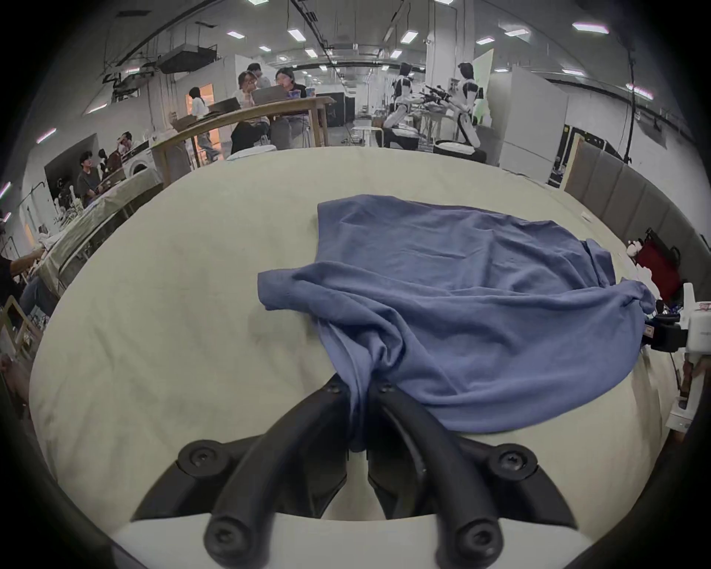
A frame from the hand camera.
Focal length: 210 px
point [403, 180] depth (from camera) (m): 0.427
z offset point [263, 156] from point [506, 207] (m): 0.315
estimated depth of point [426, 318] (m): 0.176
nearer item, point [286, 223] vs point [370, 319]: point [370, 319]
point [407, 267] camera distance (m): 0.221
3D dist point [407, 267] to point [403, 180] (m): 0.301
